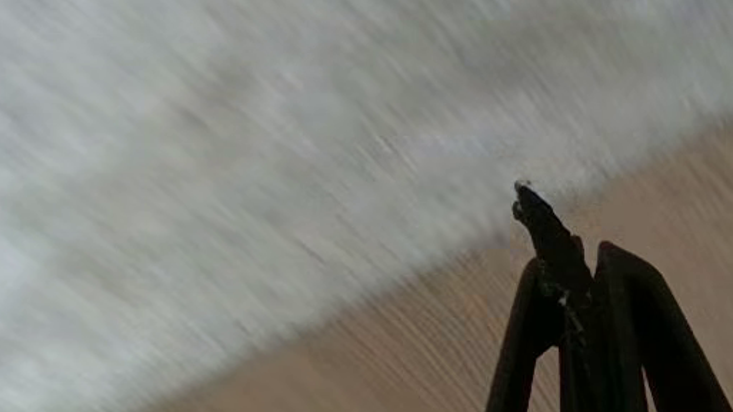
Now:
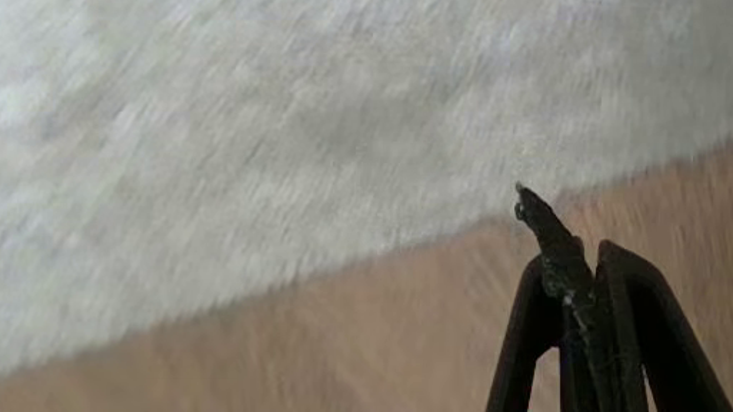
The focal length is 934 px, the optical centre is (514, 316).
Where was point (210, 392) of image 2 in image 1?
[438, 350]
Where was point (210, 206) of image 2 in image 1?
[381, 169]
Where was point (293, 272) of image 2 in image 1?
[489, 222]
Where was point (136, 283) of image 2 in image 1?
[330, 259]
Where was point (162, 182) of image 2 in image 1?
[323, 153]
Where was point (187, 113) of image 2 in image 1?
[326, 74]
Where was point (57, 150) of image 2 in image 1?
[209, 141]
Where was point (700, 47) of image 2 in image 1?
out of view
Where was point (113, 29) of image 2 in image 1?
out of view
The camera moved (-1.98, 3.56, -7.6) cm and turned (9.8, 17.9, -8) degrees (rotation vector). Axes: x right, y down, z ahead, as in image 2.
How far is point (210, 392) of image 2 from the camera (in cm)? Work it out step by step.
In image 1: (438, 350)
Lens distortion: small
With the camera's turn undone = (438, 350) rotated by (-9.8, -17.9, 8) degrees = (105, 489)
Disparity in x = 105 - 210 = -105 px
Pixels from centre = 105 - 514 = -409 px
Depth = (focal length · move right - pixels from centre · move ahead) / disparity = (934 · (-1.98) - (-409) · (-7.6)) / (-105) = (-1849.32 - 3108.4) / (-105) = -4957.72 / (-105) = 47.2 cm
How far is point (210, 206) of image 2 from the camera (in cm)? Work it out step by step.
In image 1: (381, 169)
Lens distortion: small
With the camera's turn undone = (381, 169) rotated by (-9.8, -17.9, 8) degrees = (76, 284)
Disparity in x = 76 - 210 = -134 px
Pixels from centre = 76 - 514 = -438 px
Depth = (focal length · move right - pixels from centre · move ahead) / disparity = (934 · (-1.98) - (-438) · (-7.6)) / (-134) = (-1849.32 - 3328.8) / (-134) = -5178.12 / (-134) = 38.6 cm
